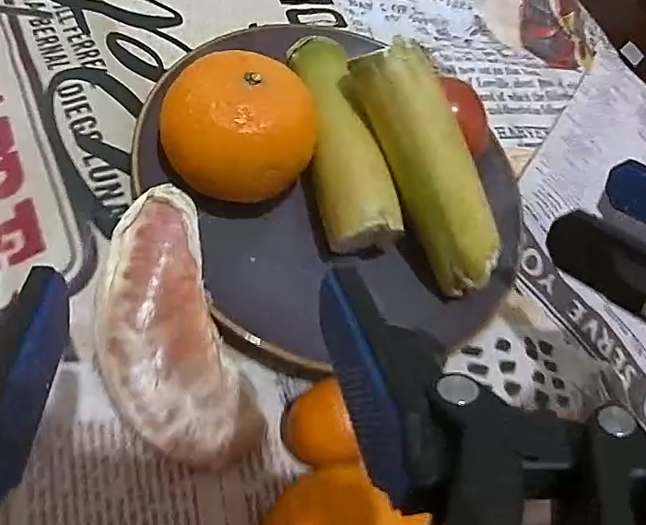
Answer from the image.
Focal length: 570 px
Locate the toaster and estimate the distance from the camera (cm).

Not visible.

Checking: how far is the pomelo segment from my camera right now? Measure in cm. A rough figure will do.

~20 centimeters.

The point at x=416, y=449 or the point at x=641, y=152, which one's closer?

The point at x=416, y=449.

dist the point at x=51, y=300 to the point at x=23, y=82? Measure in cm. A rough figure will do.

~19 centimeters.

